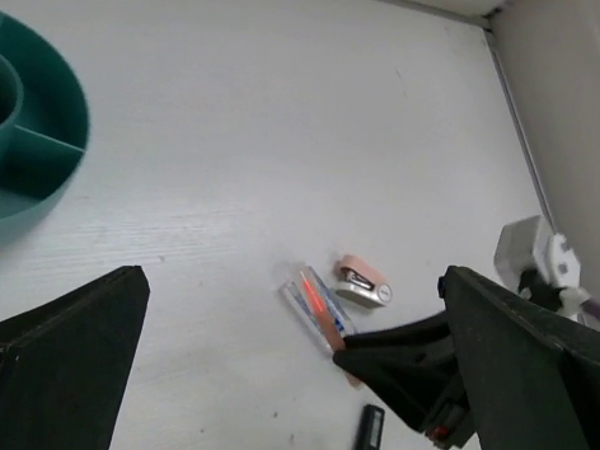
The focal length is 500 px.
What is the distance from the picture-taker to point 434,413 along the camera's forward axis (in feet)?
1.04

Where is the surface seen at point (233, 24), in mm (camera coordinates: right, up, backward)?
(-74, 222, -550)

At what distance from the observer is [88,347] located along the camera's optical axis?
0.11 meters

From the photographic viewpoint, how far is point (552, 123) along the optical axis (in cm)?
85.4

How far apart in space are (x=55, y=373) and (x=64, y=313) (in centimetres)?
1.2

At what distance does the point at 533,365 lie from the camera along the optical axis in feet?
0.29

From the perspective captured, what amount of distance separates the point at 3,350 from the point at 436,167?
0.65 meters

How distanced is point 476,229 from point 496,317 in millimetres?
622

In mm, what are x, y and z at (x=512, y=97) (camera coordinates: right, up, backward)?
(382, 229, -876)

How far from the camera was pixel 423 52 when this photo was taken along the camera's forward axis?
2.431ft

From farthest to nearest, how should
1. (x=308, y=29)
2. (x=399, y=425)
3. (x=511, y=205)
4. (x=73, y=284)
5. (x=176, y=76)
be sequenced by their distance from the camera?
(x=511, y=205), (x=308, y=29), (x=399, y=425), (x=176, y=76), (x=73, y=284)

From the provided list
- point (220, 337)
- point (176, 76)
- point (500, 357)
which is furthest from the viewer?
point (176, 76)

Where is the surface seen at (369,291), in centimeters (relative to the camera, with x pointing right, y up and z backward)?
(7.3, -7.0, -52.1)

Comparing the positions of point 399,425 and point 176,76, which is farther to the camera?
point 399,425

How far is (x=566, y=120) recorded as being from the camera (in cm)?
83.5

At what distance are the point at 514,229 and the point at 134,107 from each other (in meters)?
0.35

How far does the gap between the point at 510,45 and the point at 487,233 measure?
0.42 metres

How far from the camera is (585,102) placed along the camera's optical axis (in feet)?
2.65

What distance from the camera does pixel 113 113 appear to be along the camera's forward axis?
0.45m

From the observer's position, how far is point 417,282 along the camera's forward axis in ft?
1.97

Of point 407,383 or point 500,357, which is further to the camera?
point 407,383

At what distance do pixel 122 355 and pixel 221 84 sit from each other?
0.43 meters

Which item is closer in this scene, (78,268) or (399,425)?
(78,268)
